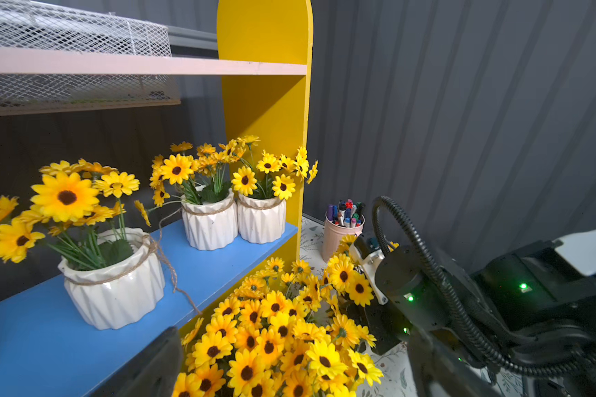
1. which is closer to the gripper's fingertips, the sunflower pot at x=112, y=303 or the blue board at x=53, y=357? give the object's name.
the sunflower pot
2. For moving the blue board at x=53, y=357 to the floor pot at x=209, y=220, state the direction in the image: up or down.
up
3. Would the gripper be moving away from the twine at x=280, y=200 if it shifted to the right?
yes
4. In the wrist camera image, does the sunflower pot at x=112, y=303 need to be moved right or left to be at the floor pot at x=209, y=220?
right
5. If the floor pot at x=209, y=220 were pushed to the blue board at x=53, y=357, would it move closer to the viewer or farther from the viewer?
closer
6. Which way in the image, up or down, should the robot move the sunflower pot at x=112, y=303 to put it at the twine at x=280, y=200?
up
